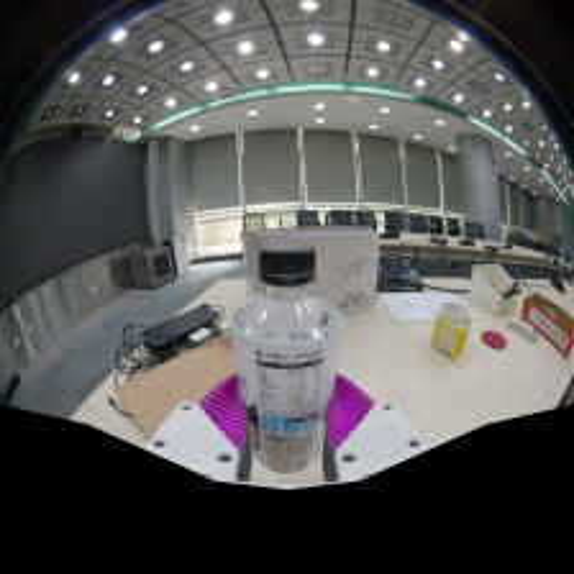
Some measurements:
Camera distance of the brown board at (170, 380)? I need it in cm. approximately 33.7 cm
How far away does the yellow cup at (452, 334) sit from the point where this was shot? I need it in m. approximately 0.343 m
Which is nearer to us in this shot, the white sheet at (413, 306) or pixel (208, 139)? the white sheet at (413, 306)
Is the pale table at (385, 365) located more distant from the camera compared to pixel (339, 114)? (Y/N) N
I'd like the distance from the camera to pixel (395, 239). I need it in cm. approximately 188.1 cm
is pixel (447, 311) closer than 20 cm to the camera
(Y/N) N
